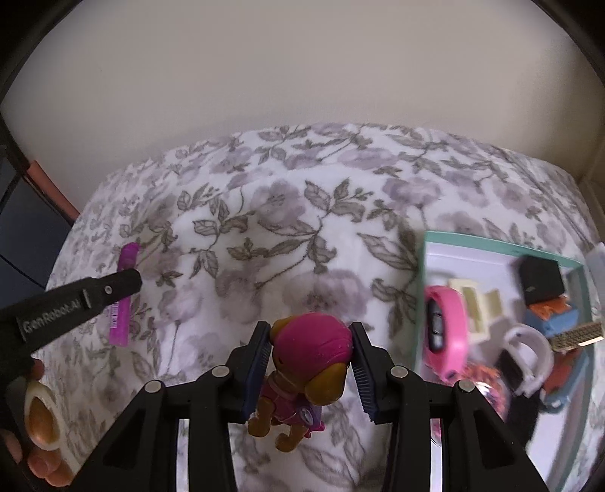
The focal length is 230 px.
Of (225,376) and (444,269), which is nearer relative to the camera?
(225,376)

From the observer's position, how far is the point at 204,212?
0.286 m

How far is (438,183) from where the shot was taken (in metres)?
0.236

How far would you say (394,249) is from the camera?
210 millimetres

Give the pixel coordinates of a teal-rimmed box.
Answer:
[425, 265]

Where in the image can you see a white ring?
(529, 356)

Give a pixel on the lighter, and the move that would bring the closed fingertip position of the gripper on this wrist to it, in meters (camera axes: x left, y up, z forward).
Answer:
[123,299], offset (0.130, 0.014, -0.004)

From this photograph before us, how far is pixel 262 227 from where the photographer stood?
0.251 m

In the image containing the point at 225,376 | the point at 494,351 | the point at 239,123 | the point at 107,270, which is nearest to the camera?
the point at 225,376

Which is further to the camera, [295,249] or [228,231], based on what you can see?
[228,231]

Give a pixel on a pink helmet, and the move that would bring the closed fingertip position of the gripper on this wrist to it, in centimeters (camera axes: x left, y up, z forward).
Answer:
(306,363), offset (0.1, -0.3, -4.0)

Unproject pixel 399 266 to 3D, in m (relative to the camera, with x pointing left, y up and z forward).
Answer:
(-0.085, 0.001, 0.202)

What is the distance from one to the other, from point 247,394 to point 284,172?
277 millimetres

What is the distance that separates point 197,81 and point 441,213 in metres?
0.464

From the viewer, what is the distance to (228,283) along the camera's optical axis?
0.228 metres

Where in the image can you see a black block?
(540, 280)

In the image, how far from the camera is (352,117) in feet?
1.062

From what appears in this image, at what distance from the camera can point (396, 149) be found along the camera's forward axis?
0.275 metres

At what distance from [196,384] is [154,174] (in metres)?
0.495

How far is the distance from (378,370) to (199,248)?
24.5 centimetres

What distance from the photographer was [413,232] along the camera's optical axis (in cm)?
21.4

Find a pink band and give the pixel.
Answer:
[448,333]

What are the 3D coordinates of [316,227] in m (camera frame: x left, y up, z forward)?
(-0.010, 0.040, 0.237)
